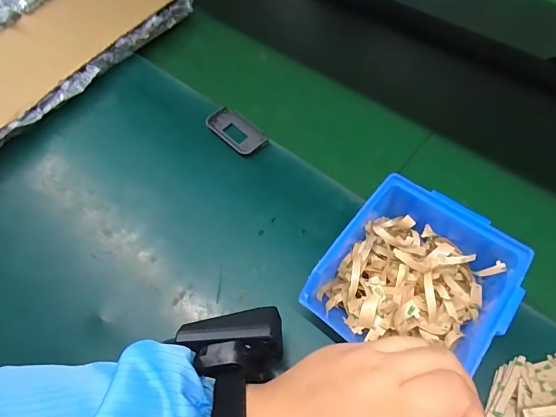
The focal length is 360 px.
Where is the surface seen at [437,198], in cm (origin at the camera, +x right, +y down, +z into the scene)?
(13.1, -0.8, 29.7)

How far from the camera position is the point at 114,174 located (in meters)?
0.396

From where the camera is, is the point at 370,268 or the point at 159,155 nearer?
the point at 370,268

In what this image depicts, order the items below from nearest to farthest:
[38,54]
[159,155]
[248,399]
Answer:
[248,399], [159,155], [38,54]

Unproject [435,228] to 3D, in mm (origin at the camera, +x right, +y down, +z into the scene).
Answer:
(137, 18, 315)

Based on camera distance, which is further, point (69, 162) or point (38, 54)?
point (38, 54)

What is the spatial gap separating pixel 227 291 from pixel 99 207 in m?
0.168

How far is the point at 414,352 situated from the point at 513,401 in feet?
0.429

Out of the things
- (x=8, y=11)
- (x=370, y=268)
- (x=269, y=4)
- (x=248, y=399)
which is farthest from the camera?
(x=269, y=4)

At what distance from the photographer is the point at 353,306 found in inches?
11.17

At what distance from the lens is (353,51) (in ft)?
2.607

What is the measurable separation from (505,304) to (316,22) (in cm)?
70.6

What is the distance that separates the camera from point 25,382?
238 millimetres

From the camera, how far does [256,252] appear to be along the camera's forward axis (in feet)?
1.128

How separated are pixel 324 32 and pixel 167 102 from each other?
48.9 cm

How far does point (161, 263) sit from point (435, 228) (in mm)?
251

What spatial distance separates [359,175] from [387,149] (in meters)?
0.055

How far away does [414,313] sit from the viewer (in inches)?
10.73

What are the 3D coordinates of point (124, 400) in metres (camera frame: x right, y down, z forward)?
(-0.085, 0.107, 0.201)

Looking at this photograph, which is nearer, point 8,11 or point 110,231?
point 110,231

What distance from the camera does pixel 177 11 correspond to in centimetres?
51.5

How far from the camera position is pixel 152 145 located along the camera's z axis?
41.6cm

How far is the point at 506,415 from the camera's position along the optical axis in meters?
0.264
